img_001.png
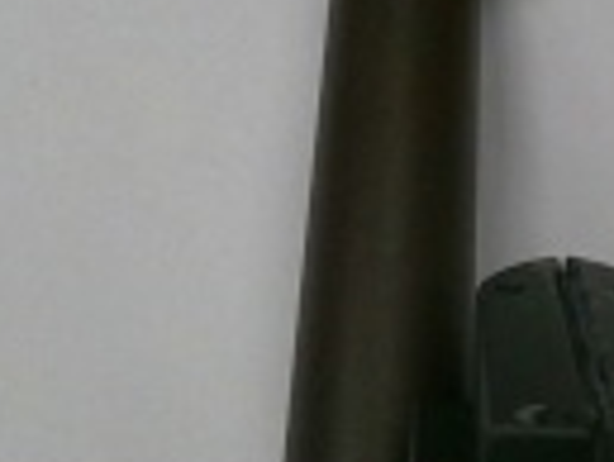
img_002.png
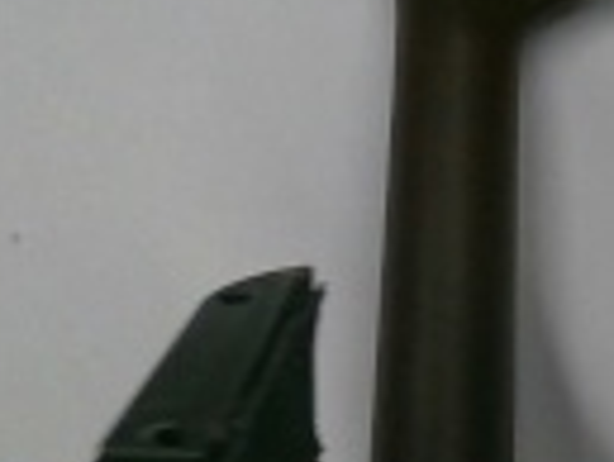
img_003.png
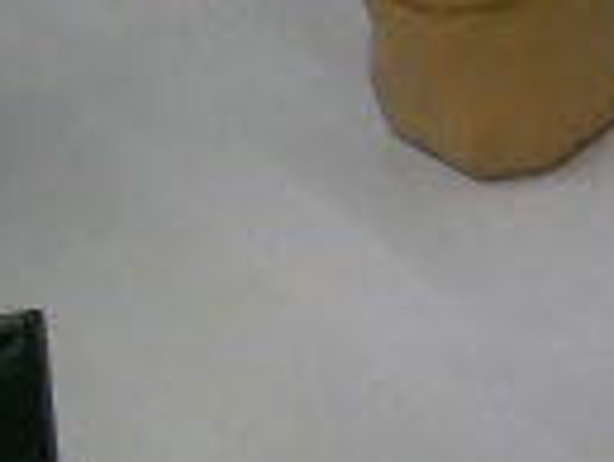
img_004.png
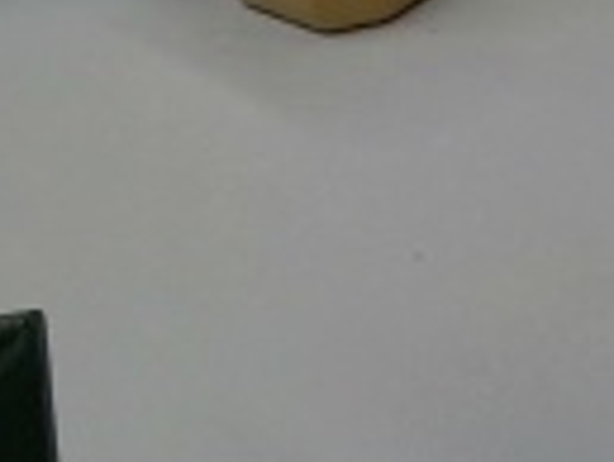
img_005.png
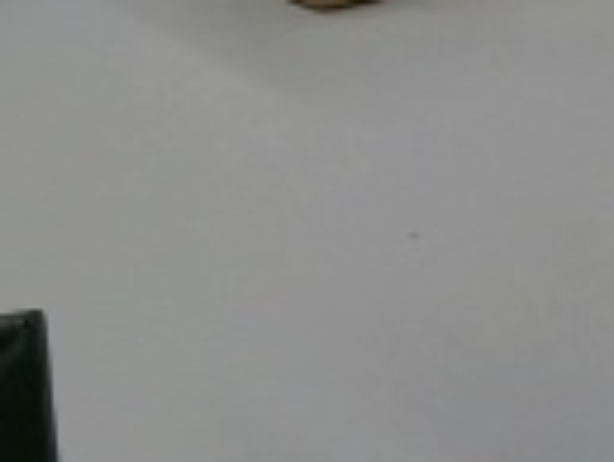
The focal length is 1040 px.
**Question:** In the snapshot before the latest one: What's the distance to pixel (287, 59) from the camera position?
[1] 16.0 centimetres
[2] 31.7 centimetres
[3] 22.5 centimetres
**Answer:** [2] 31.7 centimetres

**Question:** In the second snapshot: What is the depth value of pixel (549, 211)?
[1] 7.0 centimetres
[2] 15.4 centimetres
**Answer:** [2] 15.4 centimetres

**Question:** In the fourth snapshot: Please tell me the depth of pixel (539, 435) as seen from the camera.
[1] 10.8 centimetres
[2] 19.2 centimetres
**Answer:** [2] 19.2 centimetres

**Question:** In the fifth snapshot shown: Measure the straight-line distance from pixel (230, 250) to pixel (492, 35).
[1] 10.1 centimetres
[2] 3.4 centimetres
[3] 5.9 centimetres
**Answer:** [1] 10.1 centimetres

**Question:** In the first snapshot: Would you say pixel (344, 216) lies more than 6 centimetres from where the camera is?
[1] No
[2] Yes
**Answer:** [2] Yes

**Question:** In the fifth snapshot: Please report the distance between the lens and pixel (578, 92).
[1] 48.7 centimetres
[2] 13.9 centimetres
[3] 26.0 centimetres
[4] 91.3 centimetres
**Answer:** [3] 26.0 centimetres

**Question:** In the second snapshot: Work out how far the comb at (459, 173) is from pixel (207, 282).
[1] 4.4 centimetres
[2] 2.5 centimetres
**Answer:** [1] 4.4 centimetres

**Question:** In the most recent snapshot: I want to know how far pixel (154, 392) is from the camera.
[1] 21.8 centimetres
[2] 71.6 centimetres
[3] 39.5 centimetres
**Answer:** [1] 21.8 centimetres

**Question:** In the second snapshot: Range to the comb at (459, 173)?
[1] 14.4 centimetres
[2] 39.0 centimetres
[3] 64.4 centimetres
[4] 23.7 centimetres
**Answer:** [1] 14.4 centimetres

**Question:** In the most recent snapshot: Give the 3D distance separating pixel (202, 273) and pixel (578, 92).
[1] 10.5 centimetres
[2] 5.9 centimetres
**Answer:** [1] 10.5 centimetres

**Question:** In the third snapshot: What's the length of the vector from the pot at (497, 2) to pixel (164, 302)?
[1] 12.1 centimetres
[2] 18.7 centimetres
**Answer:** [1] 12.1 centimetres

